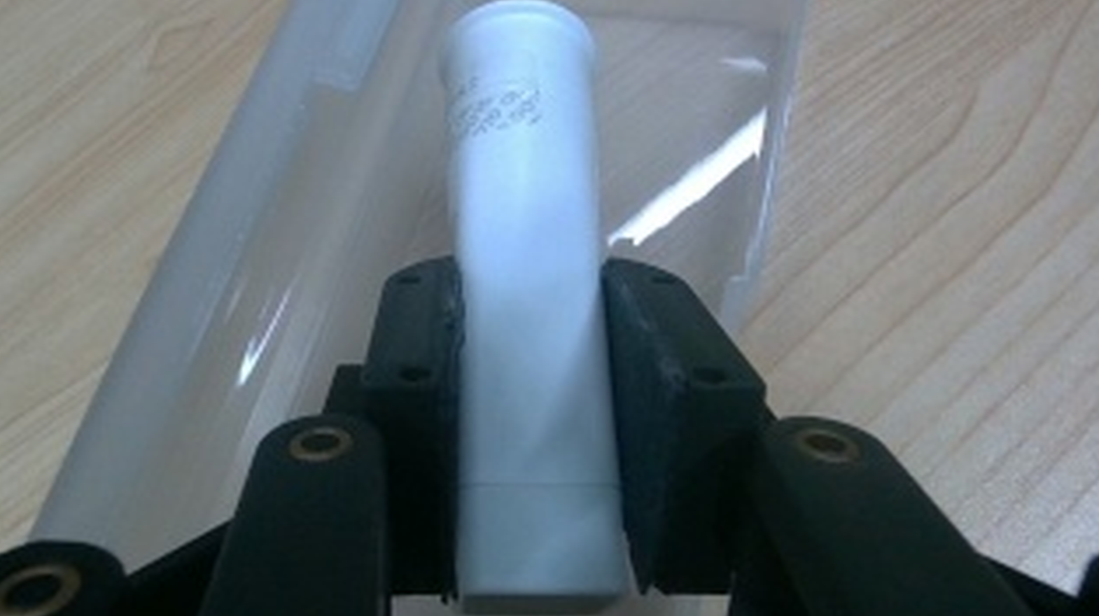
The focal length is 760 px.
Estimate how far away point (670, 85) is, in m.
0.164
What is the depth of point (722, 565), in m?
0.079
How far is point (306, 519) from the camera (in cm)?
6.3
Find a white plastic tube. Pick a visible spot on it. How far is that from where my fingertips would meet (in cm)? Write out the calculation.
Where the fingertips would meet: pixel (523, 352), depth ≈ 11.4 cm
White plastic tube: pixel (537, 460), depth ≈ 8.9 cm
Ahead = object depth − fingertip depth = 8.9 − 11.4 = -2.5 cm
Right of the fingertips ≈ 0.0 cm
Down from the fingertips ≈ 1.1 cm
Total distance = √(ahead² + right² + down²) = √((-2.5)² + 0.0² + 1.1²) = 2.7 cm
